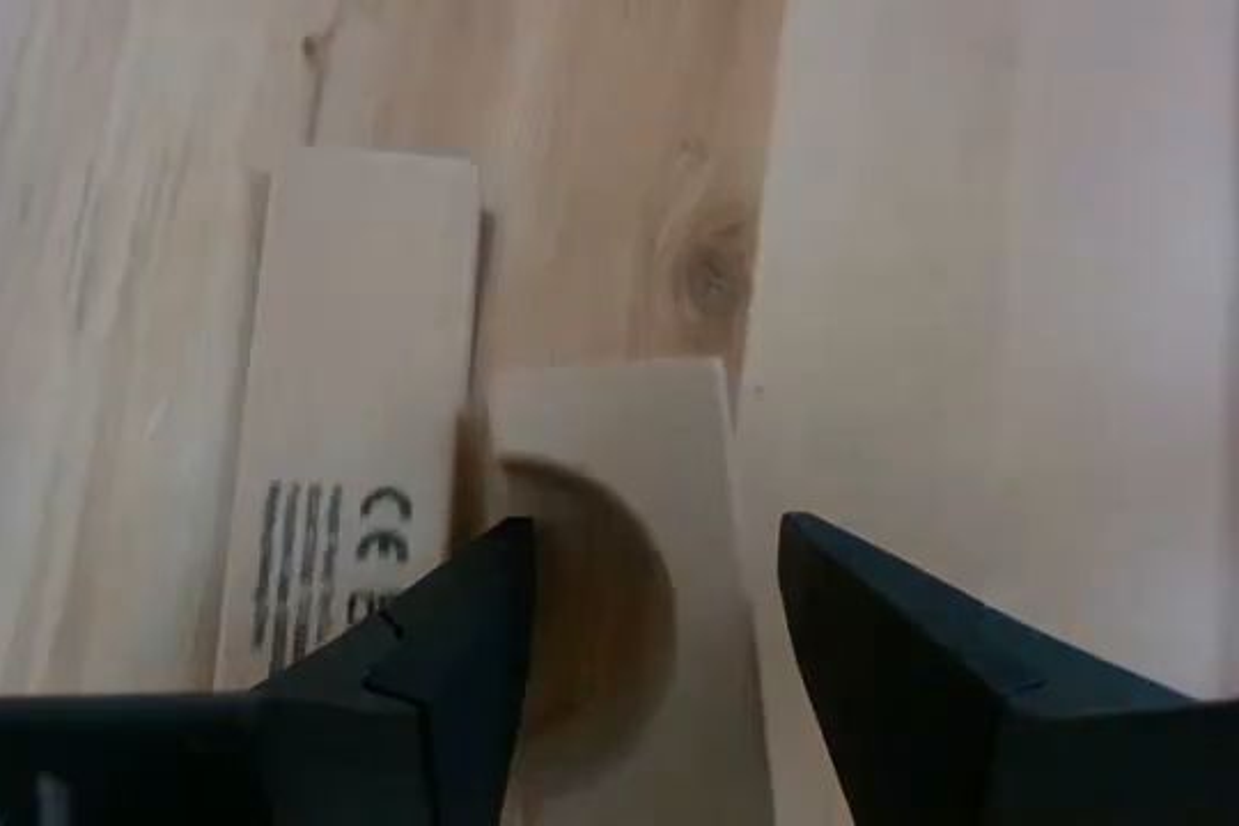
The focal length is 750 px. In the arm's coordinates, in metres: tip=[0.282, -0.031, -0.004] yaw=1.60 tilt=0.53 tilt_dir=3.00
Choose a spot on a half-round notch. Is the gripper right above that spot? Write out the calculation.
Half-round notch: pixel (599, 593)
Going straight down, the gripper lands at: (656, 550)
Error right in the image ≈ -0.008 m
Error up in the image ≈ -0.006 m
Image right, in the arm's axes = (cos(yaw), sin(yaw)) = (cos(1.60), sin(1.60)) = (-0.029, 1.000)
Image up, in the arm's axes = (-sin(yaw), cos(yaw)) = (-1.000, -0.029)
Move = error right * image right + error up * image up = -0.008 * (-0.029, 1.000) + (-0.006) * (-1.000, -0.029) = (0.006, -0.008) m
Target = tip + move = (0.282, -0.031) + (0.006, -0.008) = (0.288, -0.039) m
Length of the move = sqrt(0.006^2 + (-0.008)^2) = 0.010 m
Lined up (within 0.02 m)? 0.010 < 0.02, so yes
